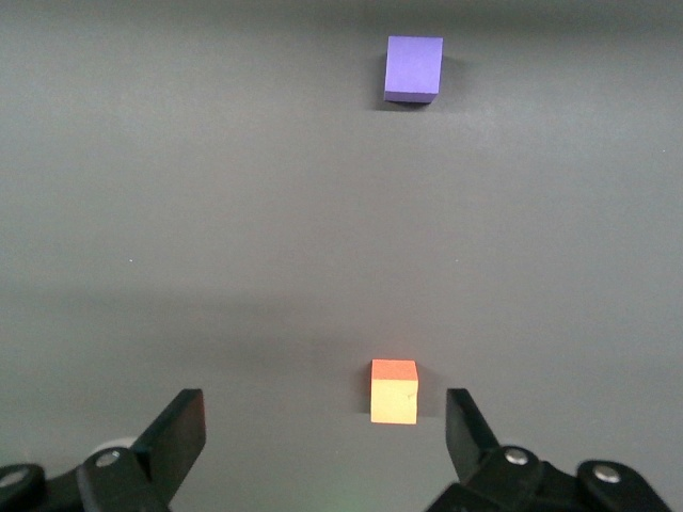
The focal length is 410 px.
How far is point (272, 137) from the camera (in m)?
0.551
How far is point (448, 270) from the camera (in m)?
0.564
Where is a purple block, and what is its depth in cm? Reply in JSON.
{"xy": [413, 58], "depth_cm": 46.7}
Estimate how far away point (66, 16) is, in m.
0.545
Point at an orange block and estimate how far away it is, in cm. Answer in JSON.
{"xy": [395, 378], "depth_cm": 54.7}
